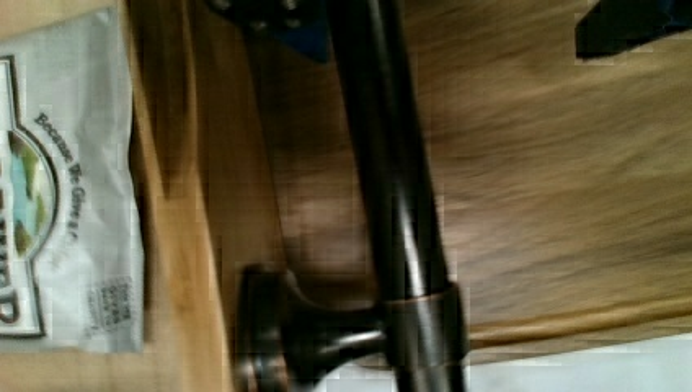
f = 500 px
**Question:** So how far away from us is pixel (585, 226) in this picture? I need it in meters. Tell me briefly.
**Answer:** Measured from the camera, pixel (585, 226) is 0.214m away.

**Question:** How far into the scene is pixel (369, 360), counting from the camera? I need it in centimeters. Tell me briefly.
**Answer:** Pixel (369, 360) is at a depth of 22.6cm.

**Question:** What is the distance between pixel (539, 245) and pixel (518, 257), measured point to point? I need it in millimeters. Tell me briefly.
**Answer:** From pixel (539, 245) to pixel (518, 257) it is 10mm.

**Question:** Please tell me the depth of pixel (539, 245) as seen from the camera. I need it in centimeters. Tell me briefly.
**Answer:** Looking through the camera, pixel (539, 245) is about 21.5cm away.

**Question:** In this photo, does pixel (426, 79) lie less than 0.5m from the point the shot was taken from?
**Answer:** yes

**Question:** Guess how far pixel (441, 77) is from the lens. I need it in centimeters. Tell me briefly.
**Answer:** Measured from the camera, pixel (441, 77) is 21.8cm away.

